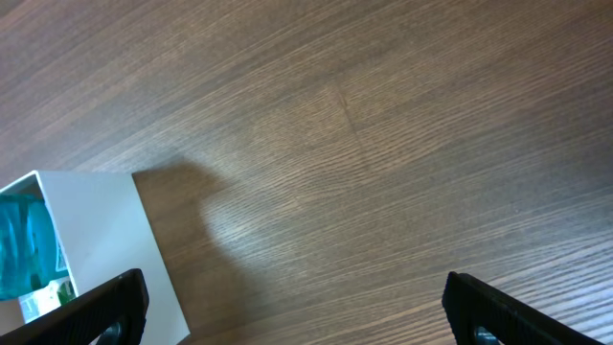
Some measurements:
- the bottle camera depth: 23.0 cm
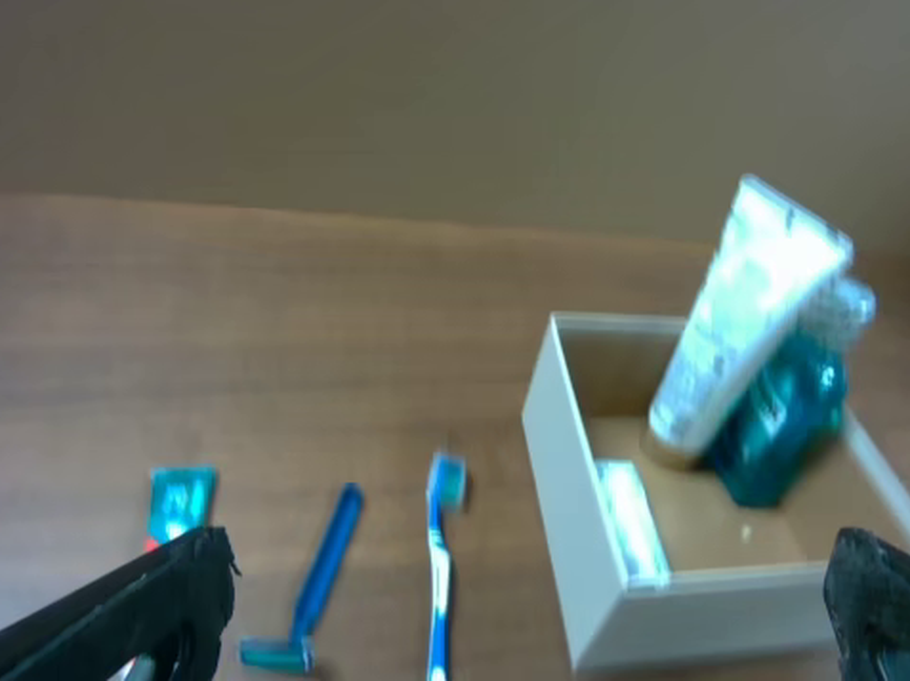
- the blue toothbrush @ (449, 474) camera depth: 41.4 cm
